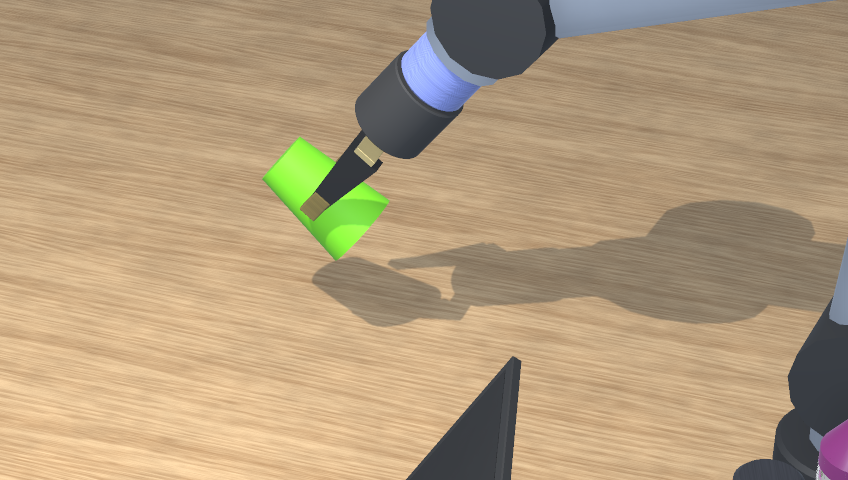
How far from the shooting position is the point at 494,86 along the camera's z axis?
2.47 metres

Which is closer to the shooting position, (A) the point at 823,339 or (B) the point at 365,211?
(A) the point at 823,339

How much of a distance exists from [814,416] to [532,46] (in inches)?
14.64

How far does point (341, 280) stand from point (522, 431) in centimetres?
29.3

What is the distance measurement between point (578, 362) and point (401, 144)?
27.4cm

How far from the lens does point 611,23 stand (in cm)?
172.9

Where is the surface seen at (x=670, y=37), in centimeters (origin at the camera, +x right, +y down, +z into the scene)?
(28.8, -23.7, 259.1)

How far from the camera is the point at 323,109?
2.41 m

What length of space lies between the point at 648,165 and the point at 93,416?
27.73 inches

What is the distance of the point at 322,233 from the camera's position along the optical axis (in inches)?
76.29

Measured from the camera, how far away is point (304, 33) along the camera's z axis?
2.58m

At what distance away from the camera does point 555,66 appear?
251.5 centimetres

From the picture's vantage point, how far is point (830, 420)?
1765 millimetres

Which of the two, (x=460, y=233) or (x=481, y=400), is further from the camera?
(x=460, y=233)

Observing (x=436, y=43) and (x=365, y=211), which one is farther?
(x=365, y=211)

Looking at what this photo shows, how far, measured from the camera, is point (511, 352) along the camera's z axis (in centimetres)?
199.4

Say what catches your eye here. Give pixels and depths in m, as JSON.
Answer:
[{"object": "cup", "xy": [337, 218], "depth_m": 1.927}]

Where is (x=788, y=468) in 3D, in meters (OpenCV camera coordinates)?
(0.267, 0.167, 1.620)
